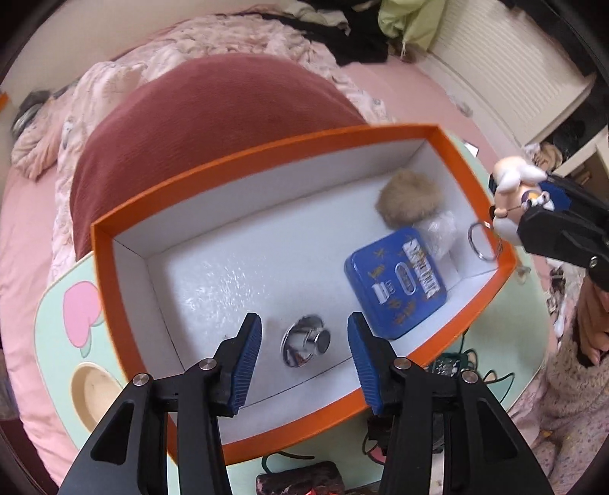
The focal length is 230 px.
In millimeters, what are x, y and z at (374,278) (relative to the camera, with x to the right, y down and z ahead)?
(46, 13, 150)

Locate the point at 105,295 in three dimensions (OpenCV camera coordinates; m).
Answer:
(-0.099, 0.018, 0.085)

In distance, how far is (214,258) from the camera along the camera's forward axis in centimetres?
15.2

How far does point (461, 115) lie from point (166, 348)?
1015 mm

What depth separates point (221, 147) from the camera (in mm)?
153

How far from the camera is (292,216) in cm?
16.9

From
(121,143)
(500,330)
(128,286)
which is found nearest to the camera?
(128,286)

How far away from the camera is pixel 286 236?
6.48 inches

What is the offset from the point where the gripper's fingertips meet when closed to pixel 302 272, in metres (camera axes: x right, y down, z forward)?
(-0.001, -0.026, 0.029)

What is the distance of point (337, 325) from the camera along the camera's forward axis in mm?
153

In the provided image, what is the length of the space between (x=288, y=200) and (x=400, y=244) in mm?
88

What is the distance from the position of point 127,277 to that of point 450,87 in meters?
1.122

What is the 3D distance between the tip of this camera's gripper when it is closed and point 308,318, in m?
0.020

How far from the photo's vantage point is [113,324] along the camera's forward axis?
83 millimetres

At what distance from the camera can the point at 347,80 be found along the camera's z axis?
48.9 centimetres

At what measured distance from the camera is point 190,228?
0.143 metres

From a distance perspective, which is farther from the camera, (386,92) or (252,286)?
(386,92)

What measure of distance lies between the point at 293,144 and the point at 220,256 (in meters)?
0.087

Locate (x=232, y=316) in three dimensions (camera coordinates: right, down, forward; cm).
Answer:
(-4.6, 3.7, 14.4)

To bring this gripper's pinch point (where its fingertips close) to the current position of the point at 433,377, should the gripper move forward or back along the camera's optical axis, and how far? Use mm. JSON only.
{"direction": "back", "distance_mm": 64}

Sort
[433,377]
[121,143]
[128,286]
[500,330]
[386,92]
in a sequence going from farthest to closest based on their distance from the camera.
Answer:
[386,92] > [500,330] > [121,143] > [128,286] > [433,377]

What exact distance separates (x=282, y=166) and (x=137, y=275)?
116 mm

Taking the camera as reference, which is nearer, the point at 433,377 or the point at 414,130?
the point at 433,377

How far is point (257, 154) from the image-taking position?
115 millimetres

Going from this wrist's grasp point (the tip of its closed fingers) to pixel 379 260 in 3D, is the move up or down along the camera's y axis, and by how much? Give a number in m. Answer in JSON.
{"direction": "up", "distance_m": 0.034}

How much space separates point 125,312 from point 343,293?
0.138m

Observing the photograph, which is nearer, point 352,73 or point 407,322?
point 407,322
